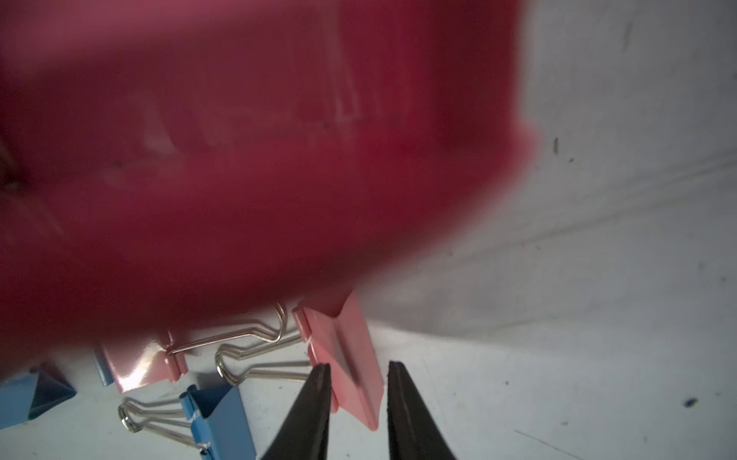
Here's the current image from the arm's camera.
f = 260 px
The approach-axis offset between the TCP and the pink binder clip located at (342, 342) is 1.2cm.
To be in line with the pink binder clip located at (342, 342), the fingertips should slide 0.8cm left.
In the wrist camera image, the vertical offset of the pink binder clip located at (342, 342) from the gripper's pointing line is 0.3cm up.
